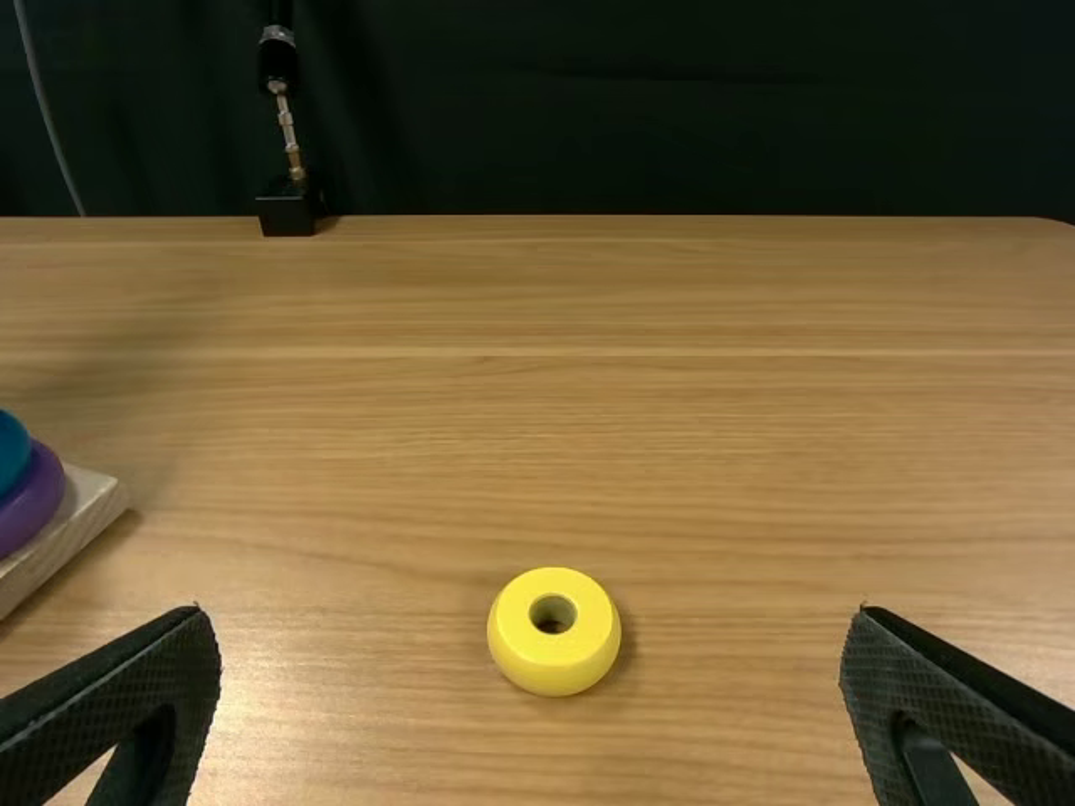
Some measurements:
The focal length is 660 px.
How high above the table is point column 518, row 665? Its height is 1.7 centimetres.
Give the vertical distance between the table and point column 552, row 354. It's 0.0 centimetres up.
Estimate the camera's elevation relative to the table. The camera is at 22.8 centimetres.
